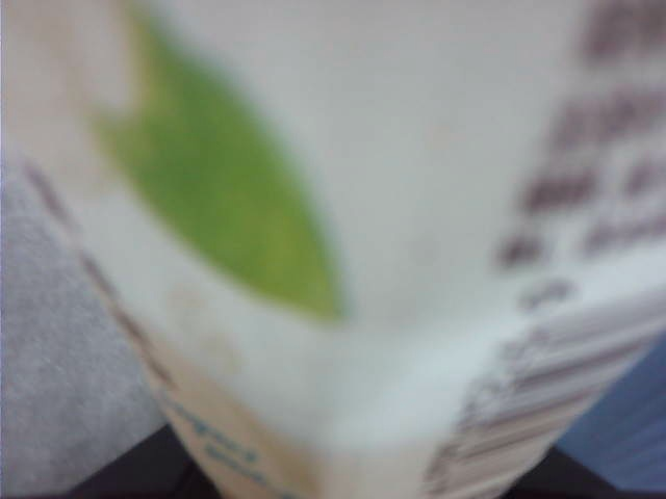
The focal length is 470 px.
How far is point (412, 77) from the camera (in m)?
0.037
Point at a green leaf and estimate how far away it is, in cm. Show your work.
Position in the image: (195, 151)
Opposite edges: (138, 79), (325, 319)
Size in the image = sqrt((325 - 138)^2 + (319 - 79)^2) = 304 px
Physical size: about 2.5 cm
Depth = focal length * physical size / size in the image = 470 * 2.5 / 304 = 3.9 cm
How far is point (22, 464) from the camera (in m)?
0.169
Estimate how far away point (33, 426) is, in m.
0.177
